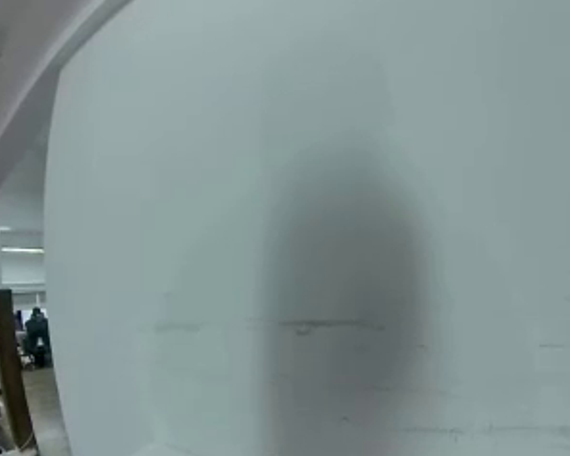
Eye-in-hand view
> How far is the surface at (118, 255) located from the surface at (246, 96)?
Approximately 44.9 cm
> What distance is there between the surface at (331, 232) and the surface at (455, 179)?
Approximately 18.1 cm
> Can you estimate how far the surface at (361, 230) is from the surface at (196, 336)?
Approximately 34.9 cm
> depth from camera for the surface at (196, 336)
Approximately 49.8 cm
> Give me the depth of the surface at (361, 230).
Approximately 40.0 cm
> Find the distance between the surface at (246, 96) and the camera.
Approximately 53.6 cm
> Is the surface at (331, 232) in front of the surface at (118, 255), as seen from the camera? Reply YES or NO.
YES
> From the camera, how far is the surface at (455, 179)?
Approximately 35.8 cm
